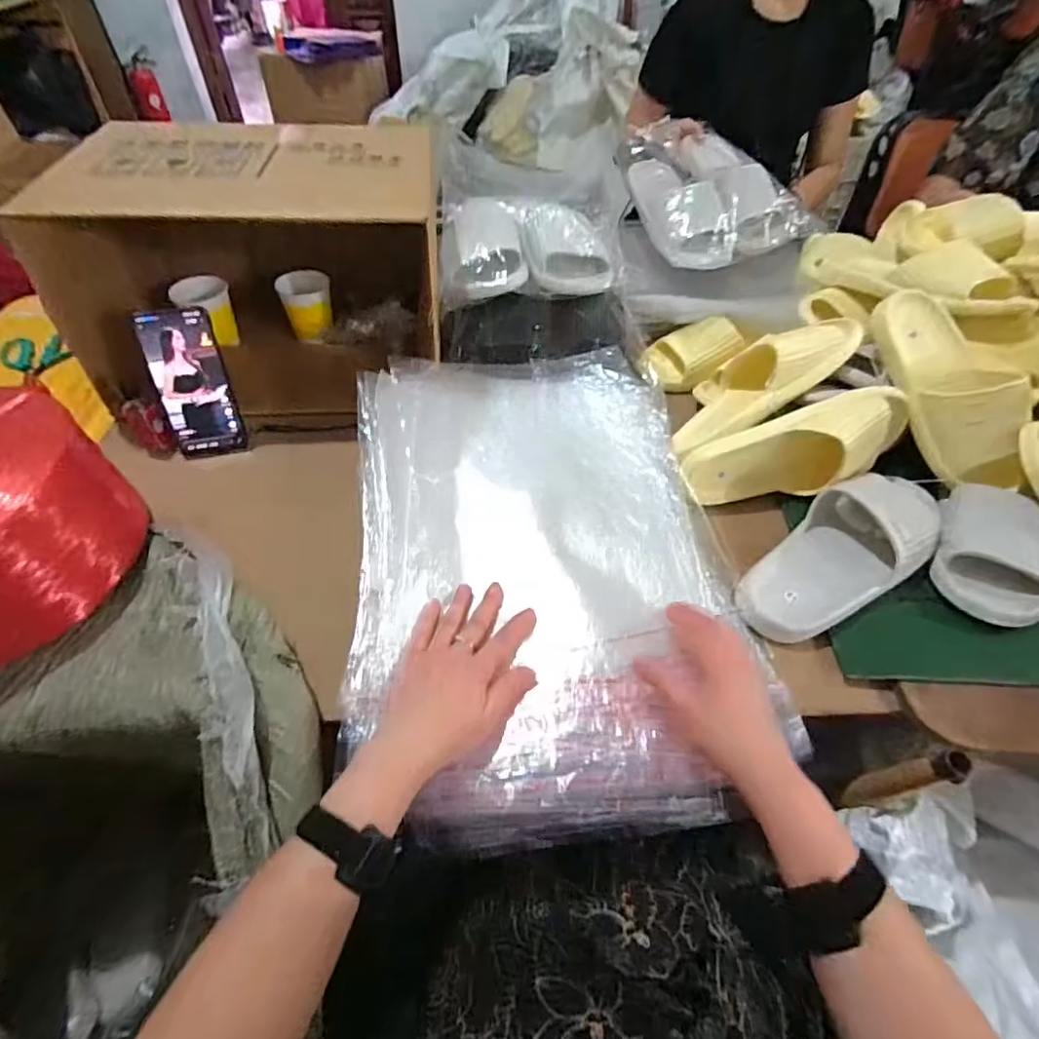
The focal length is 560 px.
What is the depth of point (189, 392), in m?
0.625
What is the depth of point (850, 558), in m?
0.535
